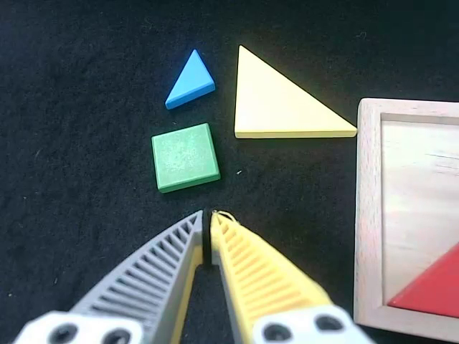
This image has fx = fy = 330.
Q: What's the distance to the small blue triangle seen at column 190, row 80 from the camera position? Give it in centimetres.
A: 20.9 cm.
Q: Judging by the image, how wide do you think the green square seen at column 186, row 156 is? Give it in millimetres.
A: 35 mm.
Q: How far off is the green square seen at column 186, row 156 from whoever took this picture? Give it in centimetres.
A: 18.5 cm.
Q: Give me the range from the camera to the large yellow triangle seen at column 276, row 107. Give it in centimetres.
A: 19.4 cm.
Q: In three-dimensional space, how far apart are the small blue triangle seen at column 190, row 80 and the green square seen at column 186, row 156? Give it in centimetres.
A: 5.5 cm.
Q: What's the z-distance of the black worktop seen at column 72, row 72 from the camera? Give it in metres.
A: 0.234 m.
